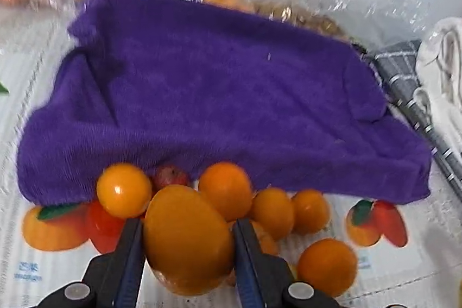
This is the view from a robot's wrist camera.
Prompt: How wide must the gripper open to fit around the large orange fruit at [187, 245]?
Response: Close to 3.8 cm.

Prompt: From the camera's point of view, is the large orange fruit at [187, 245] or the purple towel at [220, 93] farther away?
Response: The purple towel is the farther one.

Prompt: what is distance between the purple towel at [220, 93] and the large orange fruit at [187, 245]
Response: I'd say 21.8 cm.

